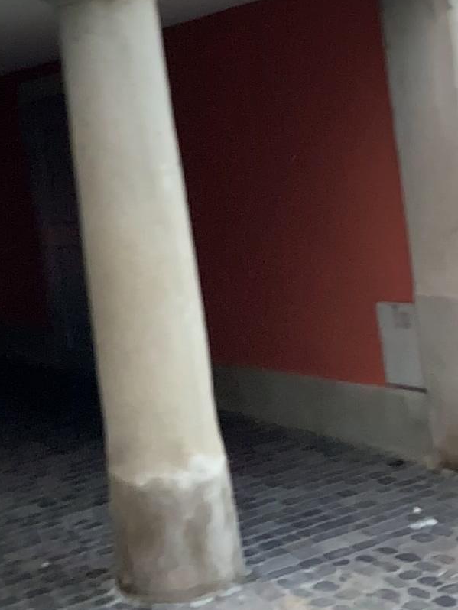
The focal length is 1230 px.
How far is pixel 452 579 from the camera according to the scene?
4150 millimetres

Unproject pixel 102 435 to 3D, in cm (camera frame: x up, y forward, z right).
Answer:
(-45, 432, -44)

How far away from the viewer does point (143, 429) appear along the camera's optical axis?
427cm

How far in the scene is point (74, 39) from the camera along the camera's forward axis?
415 cm

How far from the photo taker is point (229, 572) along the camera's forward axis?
171 inches

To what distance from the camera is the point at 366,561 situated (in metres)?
4.40

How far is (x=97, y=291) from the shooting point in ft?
13.8

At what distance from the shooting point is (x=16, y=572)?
4.67m

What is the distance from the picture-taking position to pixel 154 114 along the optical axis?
417 centimetres

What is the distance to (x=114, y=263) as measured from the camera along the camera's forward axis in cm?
415
